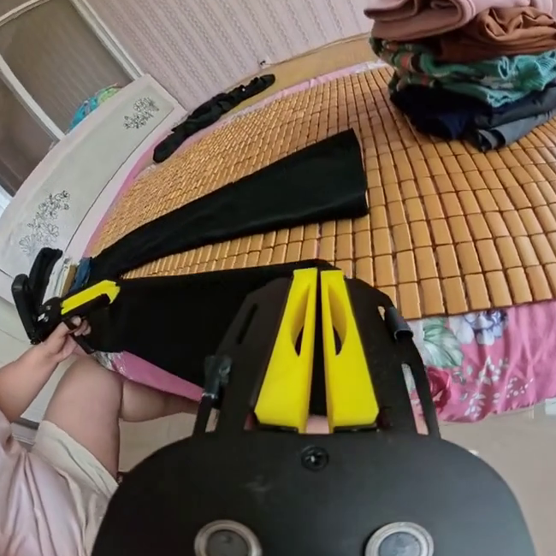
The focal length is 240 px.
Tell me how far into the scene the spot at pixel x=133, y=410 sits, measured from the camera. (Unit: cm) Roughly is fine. 54
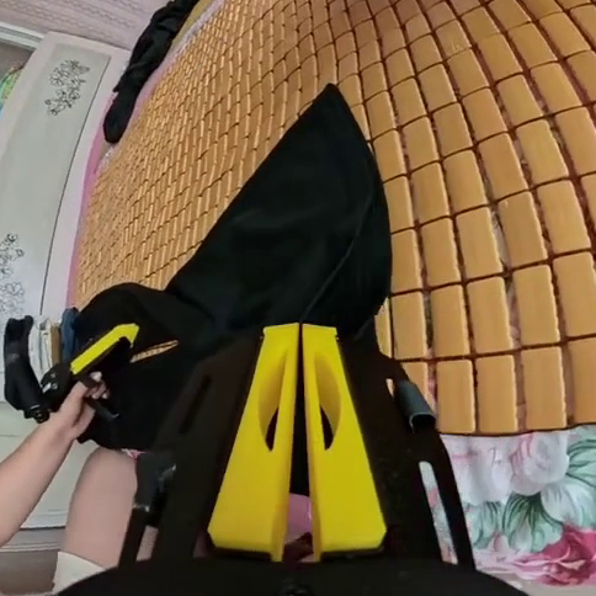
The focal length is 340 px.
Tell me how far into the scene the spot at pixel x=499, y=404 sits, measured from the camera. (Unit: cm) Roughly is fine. 14
